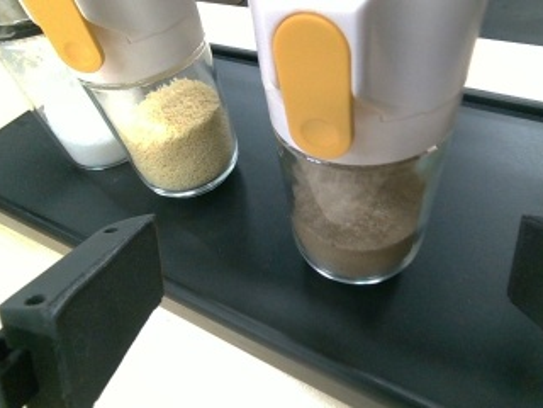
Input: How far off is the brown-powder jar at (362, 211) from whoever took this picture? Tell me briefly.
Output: Roughly 4.5 in.
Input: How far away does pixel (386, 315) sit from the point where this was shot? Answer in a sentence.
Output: Its depth is about 5.6 in.
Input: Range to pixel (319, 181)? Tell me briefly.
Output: Maybe 4.3 in.
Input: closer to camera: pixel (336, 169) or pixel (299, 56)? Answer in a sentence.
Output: Pixel (299, 56) is nearer the lens.
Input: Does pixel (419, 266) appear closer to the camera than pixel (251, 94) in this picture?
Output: yes
